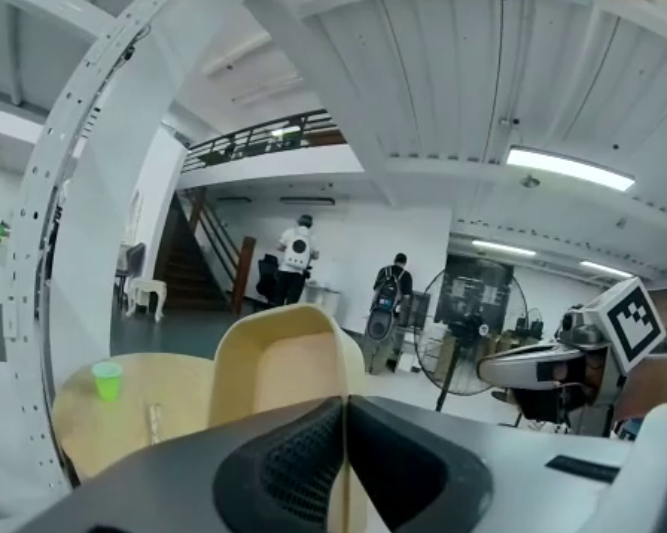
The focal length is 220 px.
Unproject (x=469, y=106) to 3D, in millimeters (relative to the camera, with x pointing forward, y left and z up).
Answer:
(1655, -1213, 1490)

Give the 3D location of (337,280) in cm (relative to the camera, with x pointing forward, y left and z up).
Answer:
(435.9, -7.3, -27.3)

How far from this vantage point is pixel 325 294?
3860 mm

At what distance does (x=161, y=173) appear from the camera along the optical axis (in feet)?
8.104

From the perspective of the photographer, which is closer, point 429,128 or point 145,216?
point 429,128

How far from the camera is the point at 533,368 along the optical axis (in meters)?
0.159

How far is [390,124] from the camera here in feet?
7.359

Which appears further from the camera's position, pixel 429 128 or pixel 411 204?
pixel 411 204

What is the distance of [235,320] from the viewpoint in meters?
3.047

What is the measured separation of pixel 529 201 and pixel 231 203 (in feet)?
21.077

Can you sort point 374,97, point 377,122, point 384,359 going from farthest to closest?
1. point 384,359
2. point 377,122
3. point 374,97

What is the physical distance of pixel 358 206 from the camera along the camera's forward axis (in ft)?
14.439

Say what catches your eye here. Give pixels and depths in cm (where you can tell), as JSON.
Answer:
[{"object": "table", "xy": [149, 413], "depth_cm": 40.0}, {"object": "container", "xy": [291, 362]}]

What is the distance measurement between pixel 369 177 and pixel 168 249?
280.0 cm

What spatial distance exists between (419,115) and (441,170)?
2.612 feet

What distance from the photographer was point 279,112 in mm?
5982

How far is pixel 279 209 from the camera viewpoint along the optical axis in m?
5.114

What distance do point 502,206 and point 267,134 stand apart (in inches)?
185.16
